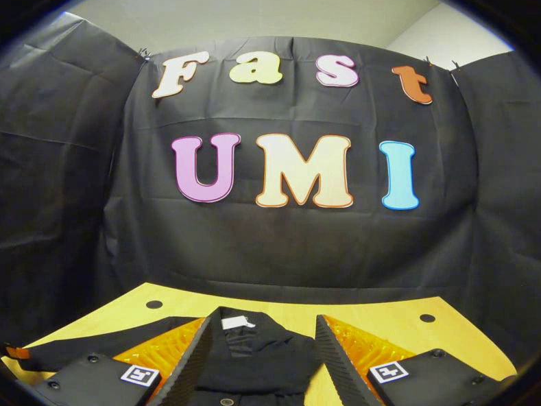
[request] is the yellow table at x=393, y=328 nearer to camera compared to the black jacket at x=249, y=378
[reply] No
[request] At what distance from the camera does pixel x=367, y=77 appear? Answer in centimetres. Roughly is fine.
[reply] 82
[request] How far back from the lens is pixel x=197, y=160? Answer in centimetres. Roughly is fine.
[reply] 87
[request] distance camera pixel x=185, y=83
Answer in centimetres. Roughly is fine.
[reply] 89
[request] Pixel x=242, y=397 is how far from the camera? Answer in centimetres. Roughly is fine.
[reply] 22
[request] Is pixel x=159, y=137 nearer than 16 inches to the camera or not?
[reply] No
